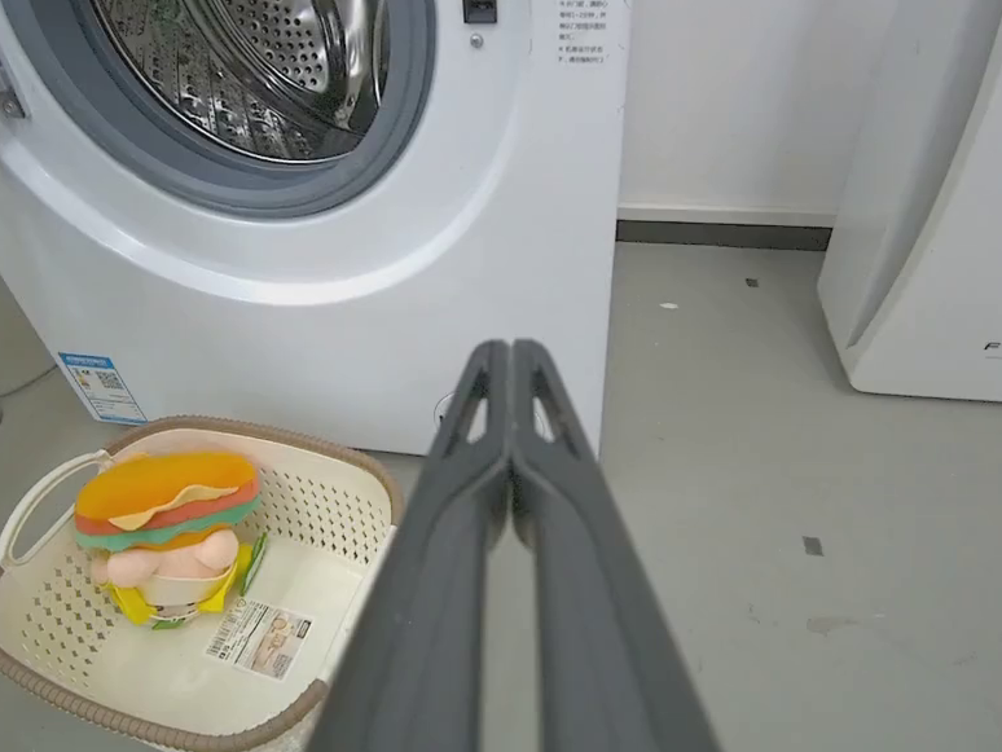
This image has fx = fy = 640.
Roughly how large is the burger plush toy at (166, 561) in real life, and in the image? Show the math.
Real span ~ 14.9 cm
Opposite edges: (166, 454), (166, 621)
Apparent span = 621 - 454 = 167 px
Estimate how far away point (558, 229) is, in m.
0.489
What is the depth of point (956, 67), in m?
0.546
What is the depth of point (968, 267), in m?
0.617
